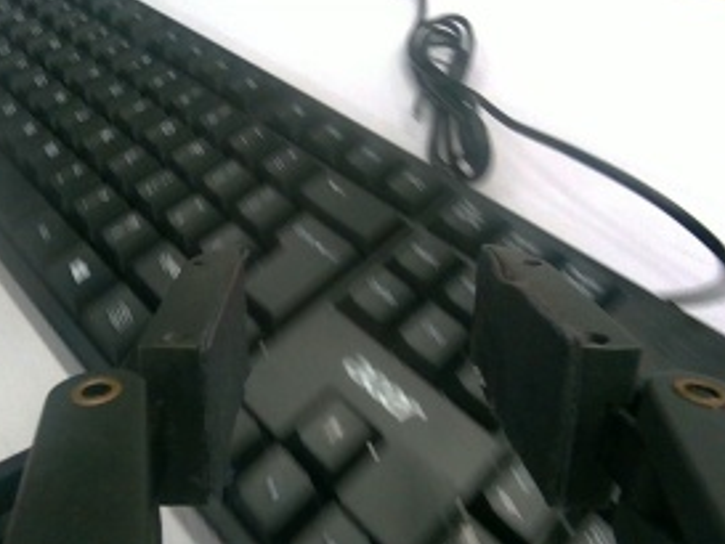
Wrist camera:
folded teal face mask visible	0.
depth at point (505, 192)	22.2 centimetres.
foreground pick, point (524, 173) vs point (394, 540)	Point (394, 540).
sensor-to-keyboard at (147, 192) distance	18.8 centimetres.
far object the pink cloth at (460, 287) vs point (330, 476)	Not in the image.
